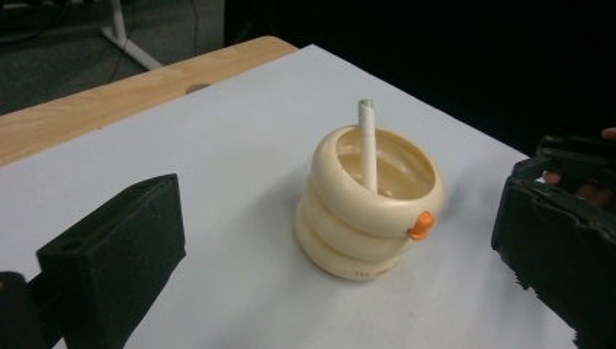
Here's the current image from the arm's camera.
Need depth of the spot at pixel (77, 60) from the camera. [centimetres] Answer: 144.8 cm, roughly.
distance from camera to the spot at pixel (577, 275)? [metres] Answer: The spot at pixel (577, 275) sits about 0.062 m away.
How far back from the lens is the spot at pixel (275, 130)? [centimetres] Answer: I'd say 39.3 cm.
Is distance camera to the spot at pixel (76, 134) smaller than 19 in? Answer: Yes
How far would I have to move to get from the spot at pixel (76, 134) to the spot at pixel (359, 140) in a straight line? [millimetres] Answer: ~309 mm
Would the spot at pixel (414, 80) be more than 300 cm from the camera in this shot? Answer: No
